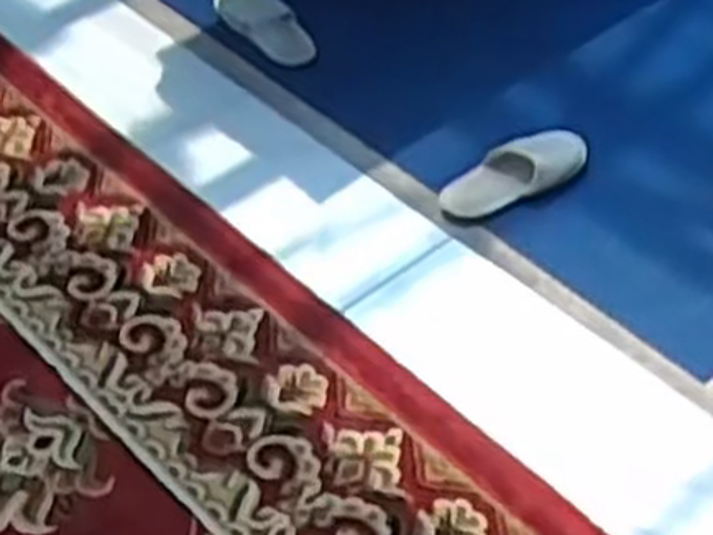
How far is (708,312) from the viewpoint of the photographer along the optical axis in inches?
63.59

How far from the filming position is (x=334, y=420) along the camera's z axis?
1485 millimetres

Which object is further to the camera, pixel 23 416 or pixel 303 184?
pixel 303 184

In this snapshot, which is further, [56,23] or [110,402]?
[56,23]

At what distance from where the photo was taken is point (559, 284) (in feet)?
5.337

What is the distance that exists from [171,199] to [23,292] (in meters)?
0.246

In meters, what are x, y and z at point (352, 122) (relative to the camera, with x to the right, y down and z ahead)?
(-0.006, -0.213, 1.789)

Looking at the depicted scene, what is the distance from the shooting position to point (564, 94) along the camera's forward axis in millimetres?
1876

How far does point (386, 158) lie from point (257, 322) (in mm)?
355

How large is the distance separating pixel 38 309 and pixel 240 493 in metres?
0.378

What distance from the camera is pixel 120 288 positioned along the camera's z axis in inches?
63.33

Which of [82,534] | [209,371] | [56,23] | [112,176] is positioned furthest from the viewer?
[56,23]

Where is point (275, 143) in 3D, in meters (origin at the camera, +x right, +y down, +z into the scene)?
(-0.118, -0.181, 1.781)

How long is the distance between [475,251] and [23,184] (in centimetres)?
63.8

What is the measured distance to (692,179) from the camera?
5.858 feet

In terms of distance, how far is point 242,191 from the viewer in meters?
1.736

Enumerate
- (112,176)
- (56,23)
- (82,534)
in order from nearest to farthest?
(82,534)
(112,176)
(56,23)

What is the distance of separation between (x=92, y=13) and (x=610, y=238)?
902 mm

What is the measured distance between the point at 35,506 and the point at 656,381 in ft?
2.540

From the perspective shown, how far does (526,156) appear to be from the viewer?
5.804 ft

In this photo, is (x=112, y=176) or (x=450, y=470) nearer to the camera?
(x=450, y=470)

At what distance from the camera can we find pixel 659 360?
1569mm

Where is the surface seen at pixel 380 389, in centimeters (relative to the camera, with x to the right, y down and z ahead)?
(3.0, 15.4, 153.1)
